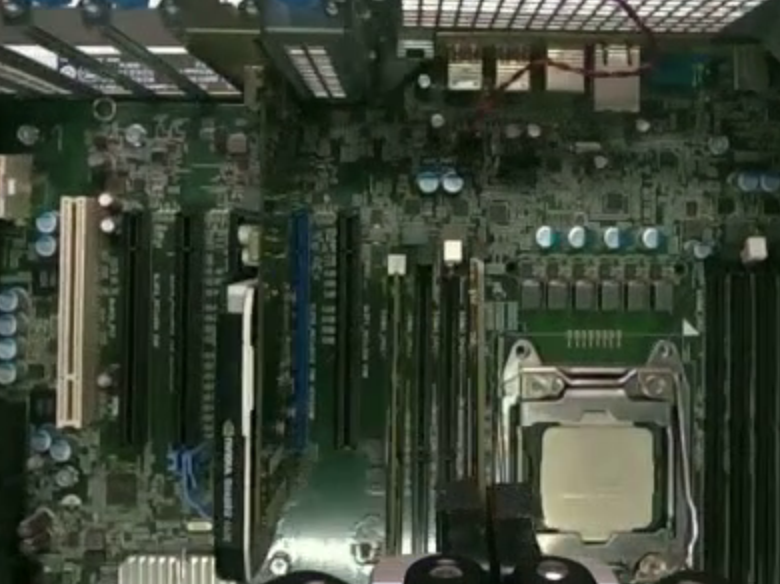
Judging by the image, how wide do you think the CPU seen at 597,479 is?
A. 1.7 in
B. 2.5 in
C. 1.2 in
A.
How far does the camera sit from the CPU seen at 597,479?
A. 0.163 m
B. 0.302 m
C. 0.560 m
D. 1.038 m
B.
